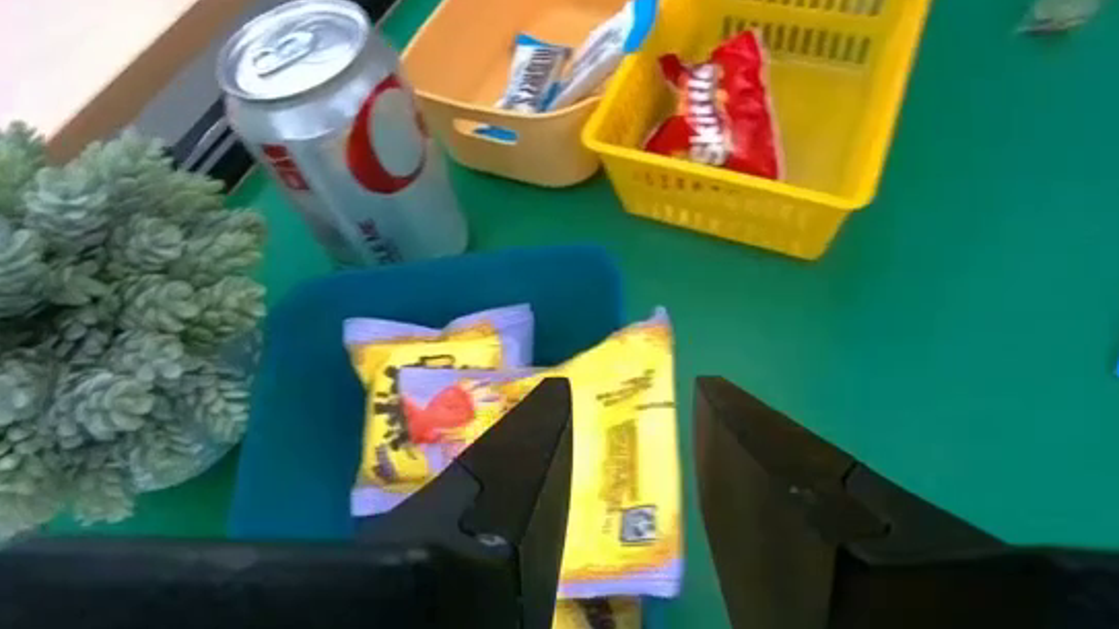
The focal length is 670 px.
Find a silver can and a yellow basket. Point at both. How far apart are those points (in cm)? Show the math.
Silver can: at (322, 112), depth: about 22.2 cm
Yellow basket: at (835, 7), depth: about 32.7 cm
Difference in the image plane: about 23.2 cm
Depth difference = 32.7 - 22.2 = 10.5 cm
Distance = sqrt(difference in the image plane^2 + depth difference^2) = sqrt(23.2^2 + 10.5^2) = 25.5 cm
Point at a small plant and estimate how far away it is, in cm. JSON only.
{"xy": [71, 295], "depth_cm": 20.6}
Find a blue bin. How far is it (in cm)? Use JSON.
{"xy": [303, 432], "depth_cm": 23.6}
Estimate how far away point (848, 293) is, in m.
0.28
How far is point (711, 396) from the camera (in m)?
0.09
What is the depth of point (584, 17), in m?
0.40
